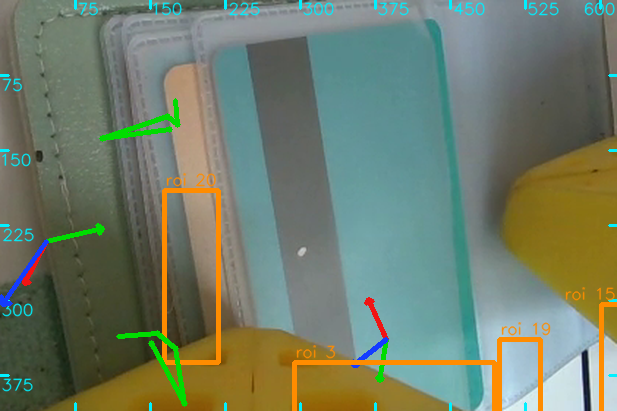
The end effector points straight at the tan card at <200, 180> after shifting 0.9cm left and 2.7cm up.
